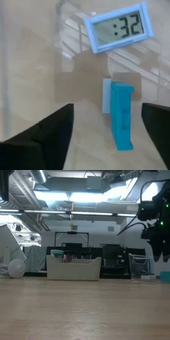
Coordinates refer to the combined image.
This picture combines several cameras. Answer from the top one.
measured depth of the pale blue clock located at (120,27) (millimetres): 152
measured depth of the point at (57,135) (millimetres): 75
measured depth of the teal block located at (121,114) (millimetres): 140
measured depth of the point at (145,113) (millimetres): 97
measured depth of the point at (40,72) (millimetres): 179
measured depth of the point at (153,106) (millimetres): 88
